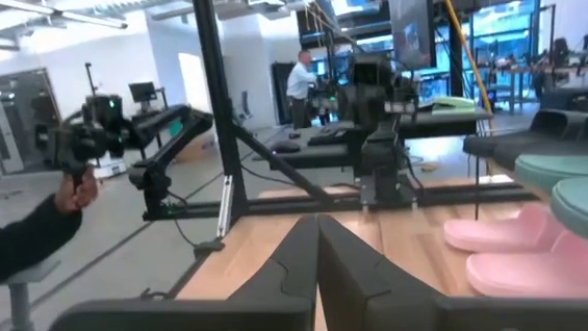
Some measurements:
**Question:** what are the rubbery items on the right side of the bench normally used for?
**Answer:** They're slide sandals, normally worn on the feet as casual footwear.

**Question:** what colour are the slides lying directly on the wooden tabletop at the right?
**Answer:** They're pink.

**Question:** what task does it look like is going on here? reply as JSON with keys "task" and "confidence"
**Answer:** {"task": "handling or sorting slide sandals with a robot arm", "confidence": "medium"}

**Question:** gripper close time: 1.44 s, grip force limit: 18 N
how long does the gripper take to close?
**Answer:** The gripper close time is 1.44 s.

**Question:** Along the viewing direction, how far away is the table at (x=259, y=251)? Measure in metres. No need to be exact.
**Answer:** 0.7 metres

**Question:** Is the spot at pixel (x=534, y=179) further away from the camera than the spot at pixel (x=377, y=21)? (yes/no)
**Answer:** no

